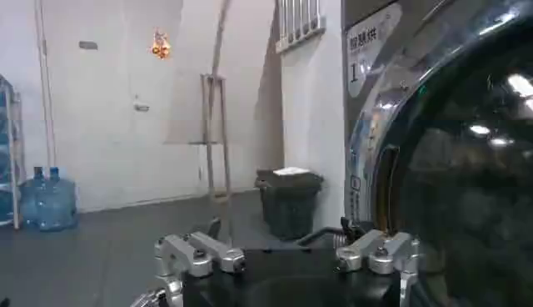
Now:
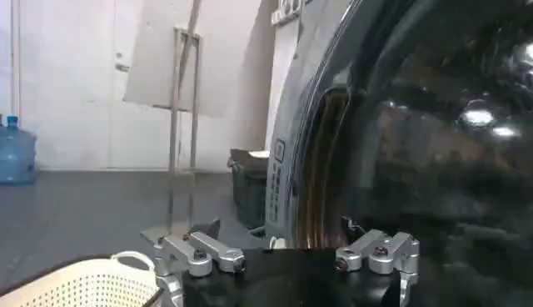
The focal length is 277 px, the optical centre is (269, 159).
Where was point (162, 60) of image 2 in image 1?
[194, 103]
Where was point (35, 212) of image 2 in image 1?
[91, 251]
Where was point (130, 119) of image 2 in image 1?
[153, 154]
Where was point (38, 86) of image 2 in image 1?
[69, 136]
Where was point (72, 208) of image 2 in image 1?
[121, 244]
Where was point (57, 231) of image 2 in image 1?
[118, 266]
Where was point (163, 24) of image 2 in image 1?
[193, 74]
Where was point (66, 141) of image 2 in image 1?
[97, 183]
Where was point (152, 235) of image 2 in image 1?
hidden
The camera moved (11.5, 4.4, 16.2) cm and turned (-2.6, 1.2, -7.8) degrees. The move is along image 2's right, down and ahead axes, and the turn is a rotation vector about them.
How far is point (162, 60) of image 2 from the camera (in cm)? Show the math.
Match in image 1: (194, 103)
Lens distortion: small
With the camera's turn undone = (194, 103) rotated by (2.6, -1.2, 7.8) degrees = (196, 79)
Shift in x = 196 - 162 = 34 px
Pixels from centre = 196 - 269 = -73 px
Depth = (focal length · move right - pixels from centre · move ahead) / shift = (277 · 11.5 - (-73) · 16.2) / 34 = (3185.5 - (-1182.6)) / 34 = 4368.1 / 34 = 128.5 cm
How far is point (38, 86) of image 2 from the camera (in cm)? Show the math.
Match in image 1: (69, 136)
Lens distortion: small
With the camera's turn undone = (69, 136) rotated by (2.6, -1.2, 7.8) degrees = (65, 95)
Shift in x = 65 - 38 = 27 px
Pixels from centre = 65 - 269 = -204 px
Depth = (focal length · move right - pixels from centre · move ahead) / shift = (277 · 11.5 - (-204) · 16.2) / 27 = (3185.5 - (-3304.8)) / 27 = 6490.3 / 27 = 240.4 cm
